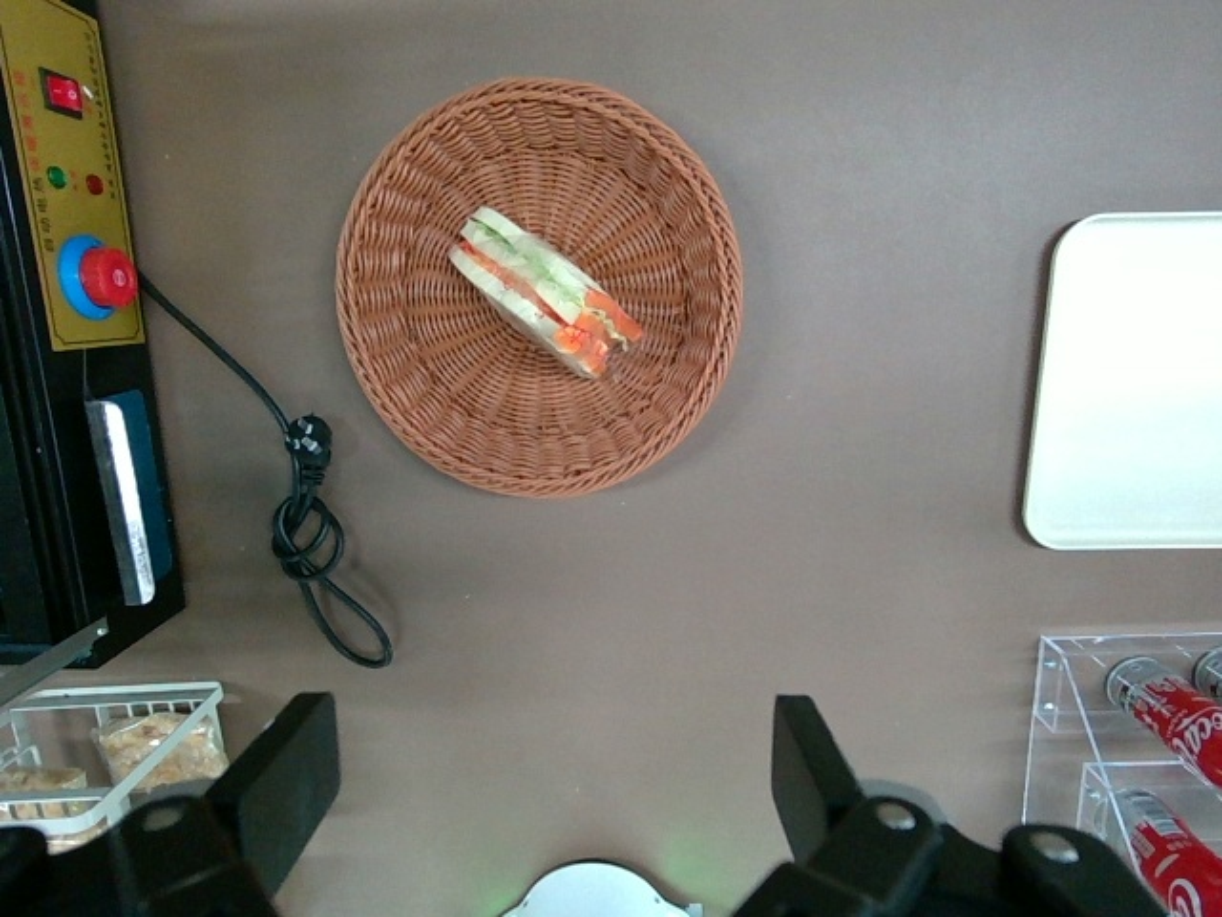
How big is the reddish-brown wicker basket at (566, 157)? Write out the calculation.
True size ≈ 29.1 cm
Edges: (540, 79), (540, 495)
Apparent size = 495 − 79 = 416 px
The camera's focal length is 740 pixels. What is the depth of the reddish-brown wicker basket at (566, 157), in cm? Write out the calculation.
Distance = focal length × true size ÷ apparent size = 740 × 29.1 ÷ 416 = 51.8 cm
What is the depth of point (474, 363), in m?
0.585
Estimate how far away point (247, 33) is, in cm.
54.5
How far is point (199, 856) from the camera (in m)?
0.094
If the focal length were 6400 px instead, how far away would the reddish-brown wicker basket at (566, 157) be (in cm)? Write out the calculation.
Distance = focal length × true size ÷ apparent size = 6400 × 29.1 ÷ 416 = 447.7 cm
